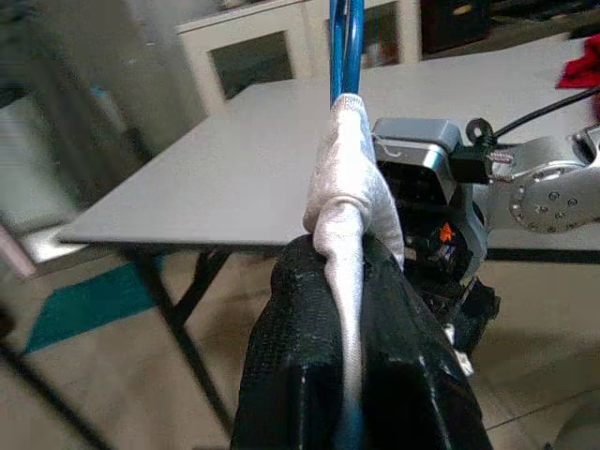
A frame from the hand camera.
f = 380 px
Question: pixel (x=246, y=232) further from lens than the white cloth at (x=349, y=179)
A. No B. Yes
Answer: B

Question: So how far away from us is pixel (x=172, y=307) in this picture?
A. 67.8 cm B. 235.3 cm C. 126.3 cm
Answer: A

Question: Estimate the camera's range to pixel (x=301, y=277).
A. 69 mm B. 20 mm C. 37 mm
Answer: A

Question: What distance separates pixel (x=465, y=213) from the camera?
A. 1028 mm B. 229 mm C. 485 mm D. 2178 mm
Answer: B

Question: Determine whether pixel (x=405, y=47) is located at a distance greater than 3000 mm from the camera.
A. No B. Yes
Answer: A

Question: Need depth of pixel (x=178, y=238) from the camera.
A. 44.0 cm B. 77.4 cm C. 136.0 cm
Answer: A

